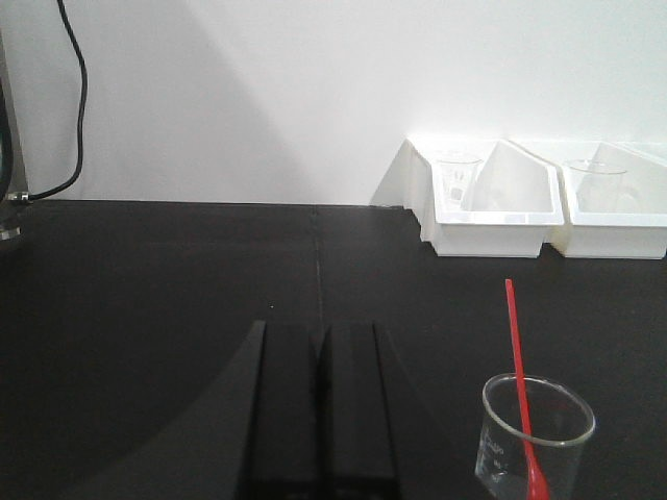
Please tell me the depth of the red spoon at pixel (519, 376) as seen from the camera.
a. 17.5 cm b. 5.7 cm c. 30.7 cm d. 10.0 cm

c.

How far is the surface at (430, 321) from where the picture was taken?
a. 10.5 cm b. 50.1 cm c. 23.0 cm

b.

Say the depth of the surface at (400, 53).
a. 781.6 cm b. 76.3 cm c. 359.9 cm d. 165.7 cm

b.

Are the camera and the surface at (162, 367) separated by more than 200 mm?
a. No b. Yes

b.

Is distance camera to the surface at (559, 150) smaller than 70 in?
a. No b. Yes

b.

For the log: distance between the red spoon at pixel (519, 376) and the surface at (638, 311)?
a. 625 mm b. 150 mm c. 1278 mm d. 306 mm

d.

